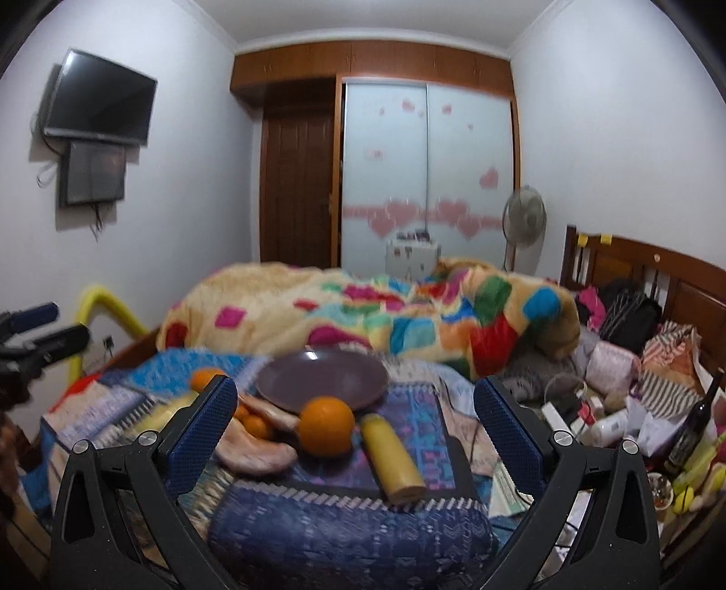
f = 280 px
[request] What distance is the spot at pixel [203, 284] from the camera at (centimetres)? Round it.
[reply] Measured from the camera, the spot at pixel [203, 284] is 89 centimetres away.
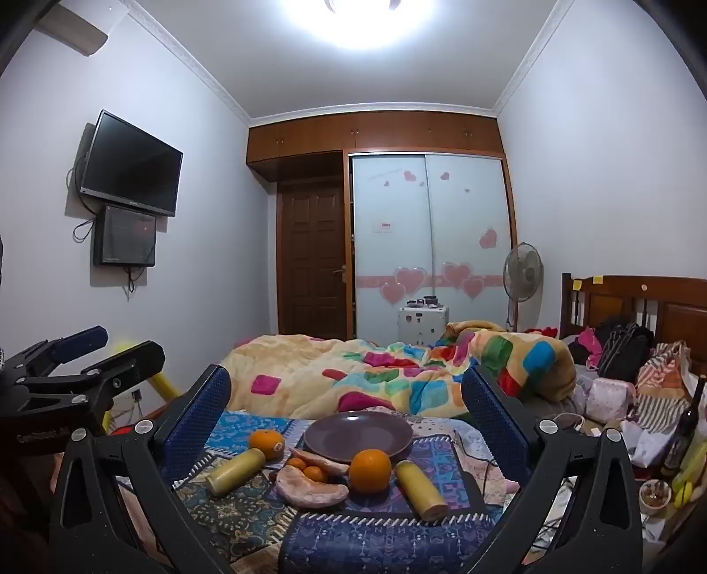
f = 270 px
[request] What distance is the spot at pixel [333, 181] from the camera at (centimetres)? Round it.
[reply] Measured from the camera, the spot at pixel [333, 181] is 297 centimetres away.
